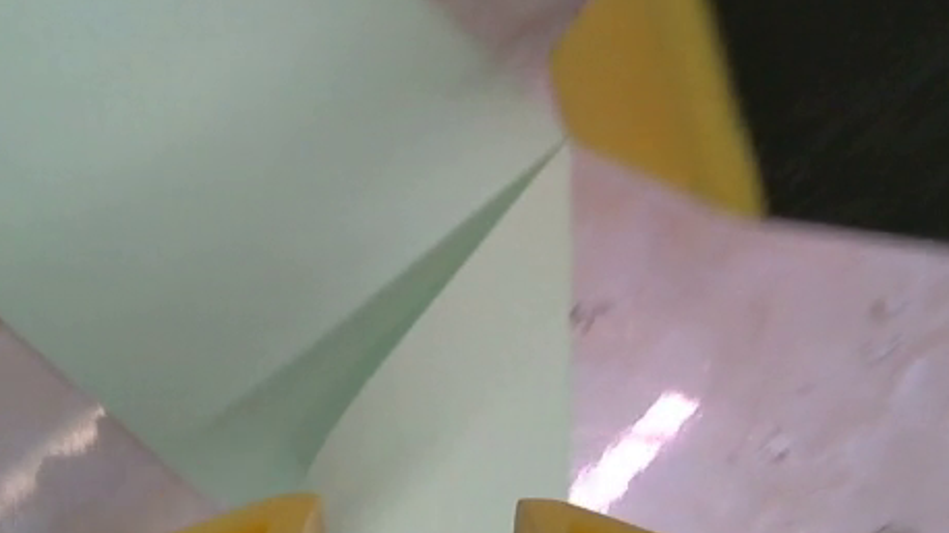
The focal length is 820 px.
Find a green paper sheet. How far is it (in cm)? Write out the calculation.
Position in the image: (164, 113)
Edge pixels: (144, 436), (477, 50)
Apparent size = sqrt((477 - 144)^2 + (436 - 50)^2) = 510 px
Actual size ≈ 10.2 cm
Distance from the camera = focal length * actual size / apparent size = 820 * 10.2 / 510 = 16.4 cm
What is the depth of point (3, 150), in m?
0.148
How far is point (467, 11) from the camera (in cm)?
17.5
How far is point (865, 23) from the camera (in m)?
0.072
